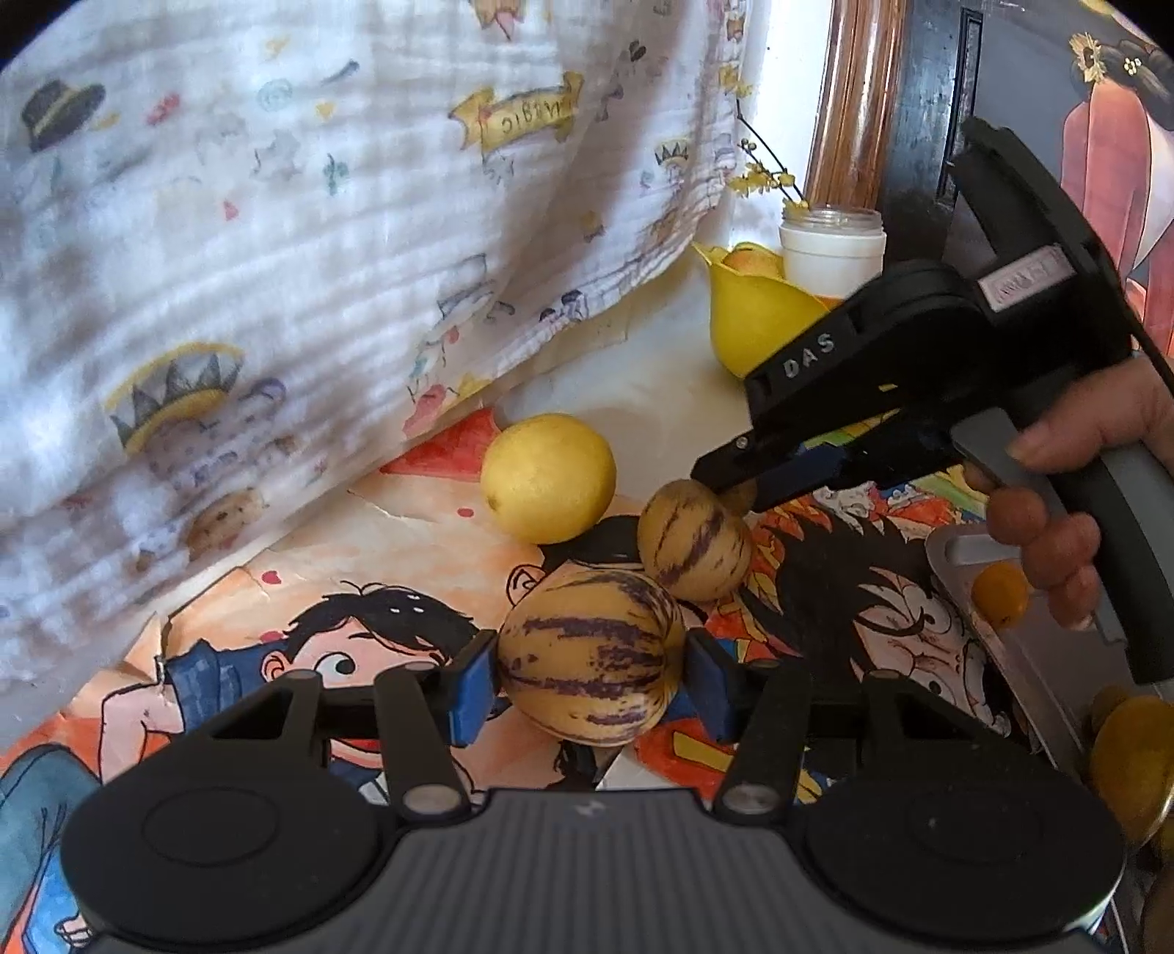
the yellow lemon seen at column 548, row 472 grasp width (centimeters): 6
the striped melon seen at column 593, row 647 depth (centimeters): 13
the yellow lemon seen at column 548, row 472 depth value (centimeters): 22
